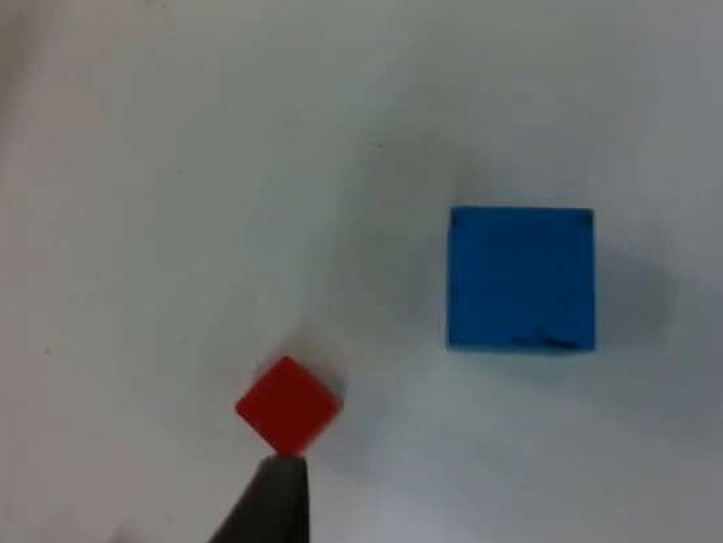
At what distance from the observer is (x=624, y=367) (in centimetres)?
32.0

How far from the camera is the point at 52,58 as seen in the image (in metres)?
0.36

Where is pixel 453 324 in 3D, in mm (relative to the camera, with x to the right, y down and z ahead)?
(32, 19, 278)

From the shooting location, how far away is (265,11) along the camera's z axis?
1.177 ft

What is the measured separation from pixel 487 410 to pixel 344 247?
0.292ft

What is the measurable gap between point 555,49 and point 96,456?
0.26 metres

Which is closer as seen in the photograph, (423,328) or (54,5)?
(423,328)

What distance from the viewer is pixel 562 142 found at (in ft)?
1.11

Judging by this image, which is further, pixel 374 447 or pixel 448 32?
pixel 448 32

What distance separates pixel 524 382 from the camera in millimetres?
321

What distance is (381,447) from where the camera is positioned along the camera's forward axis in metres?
0.32

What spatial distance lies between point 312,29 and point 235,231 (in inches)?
3.76

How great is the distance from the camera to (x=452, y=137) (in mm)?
343

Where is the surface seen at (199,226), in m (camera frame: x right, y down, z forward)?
(-0.069, -0.019, 0.343)

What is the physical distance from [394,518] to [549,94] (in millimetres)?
186

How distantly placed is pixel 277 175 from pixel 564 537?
18.6cm

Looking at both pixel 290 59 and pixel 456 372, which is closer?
pixel 456 372

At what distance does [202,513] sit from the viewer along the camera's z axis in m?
0.32

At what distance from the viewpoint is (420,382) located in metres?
0.32

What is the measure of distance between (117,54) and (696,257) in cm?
26.0

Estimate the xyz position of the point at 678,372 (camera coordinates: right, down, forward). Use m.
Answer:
(0.124, 0.040, 0.318)
